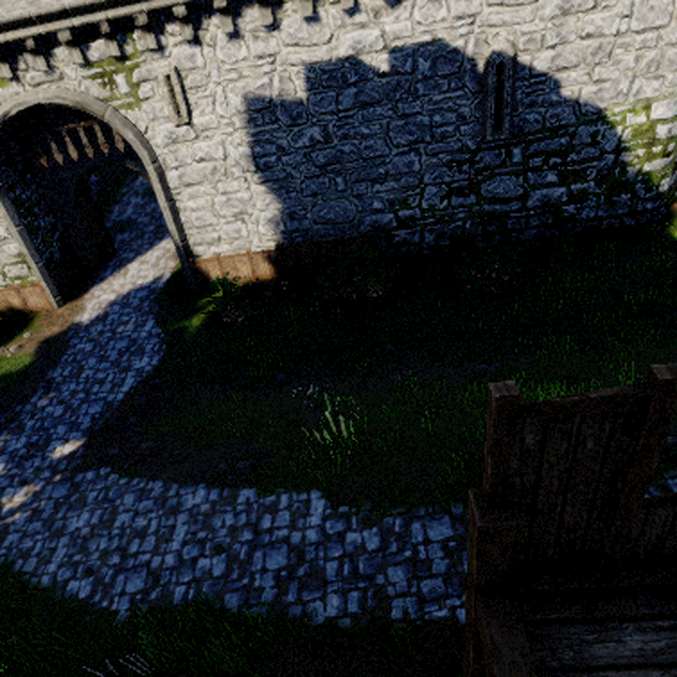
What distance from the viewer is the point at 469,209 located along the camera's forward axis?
1798cm

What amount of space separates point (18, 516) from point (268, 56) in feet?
42.2

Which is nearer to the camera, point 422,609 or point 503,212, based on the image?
point 422,609

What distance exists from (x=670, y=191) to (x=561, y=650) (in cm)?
1746

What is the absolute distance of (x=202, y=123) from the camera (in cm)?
1599

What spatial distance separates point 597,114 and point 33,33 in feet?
48.3

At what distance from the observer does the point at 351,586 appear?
8884mm

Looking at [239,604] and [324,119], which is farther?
[324,119]

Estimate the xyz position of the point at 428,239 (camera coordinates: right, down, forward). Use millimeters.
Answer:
(2732, -3025, 18563)

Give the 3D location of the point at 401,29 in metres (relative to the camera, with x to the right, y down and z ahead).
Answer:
(1.48, -7.61, 14.91)

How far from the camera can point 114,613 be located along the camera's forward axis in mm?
9771

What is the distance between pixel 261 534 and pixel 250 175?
10814mm

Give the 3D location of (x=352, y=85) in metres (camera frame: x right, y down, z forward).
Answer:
(0.30, -6.62, 15.65)

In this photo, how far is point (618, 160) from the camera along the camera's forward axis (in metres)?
17.3

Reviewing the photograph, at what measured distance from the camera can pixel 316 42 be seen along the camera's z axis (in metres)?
15.0

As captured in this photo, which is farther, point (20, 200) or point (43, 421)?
point (20, 200)

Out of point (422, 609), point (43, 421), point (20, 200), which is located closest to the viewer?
point (422, 609)

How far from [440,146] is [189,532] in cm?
1232

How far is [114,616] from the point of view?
9716 millimetres

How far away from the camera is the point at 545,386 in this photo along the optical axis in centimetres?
1203

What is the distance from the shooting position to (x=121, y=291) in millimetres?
19668

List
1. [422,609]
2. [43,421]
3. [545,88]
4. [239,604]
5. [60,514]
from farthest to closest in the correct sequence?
[545,88] → [43,421] → [60,514] → [239,604] → [422,609]

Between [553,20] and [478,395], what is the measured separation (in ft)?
31.3
